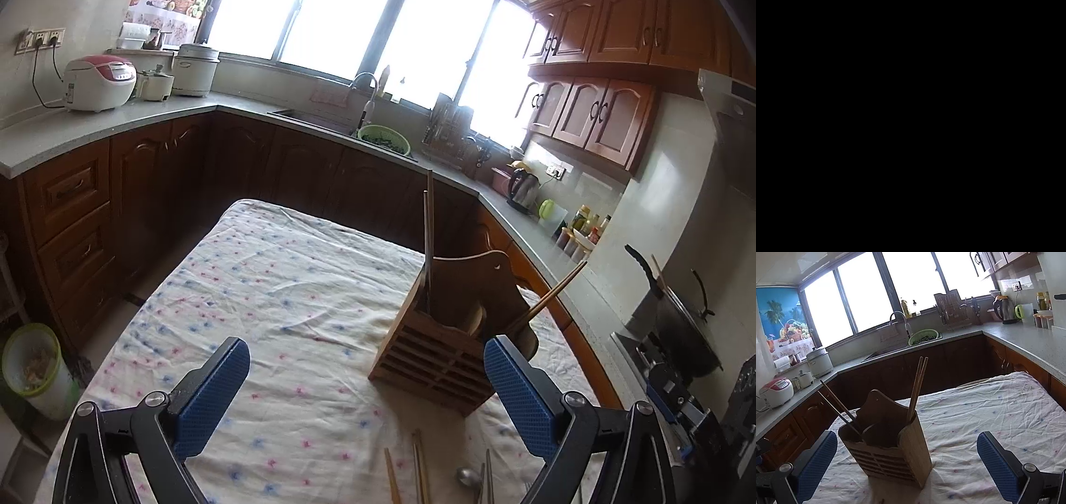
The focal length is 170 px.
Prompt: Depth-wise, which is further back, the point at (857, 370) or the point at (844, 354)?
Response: the point at (844, 354)

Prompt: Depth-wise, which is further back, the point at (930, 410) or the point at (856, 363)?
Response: the point at (856, 363)

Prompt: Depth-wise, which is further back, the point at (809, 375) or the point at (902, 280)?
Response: the point at (902, 280)

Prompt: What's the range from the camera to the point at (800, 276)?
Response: approx. 1.78m

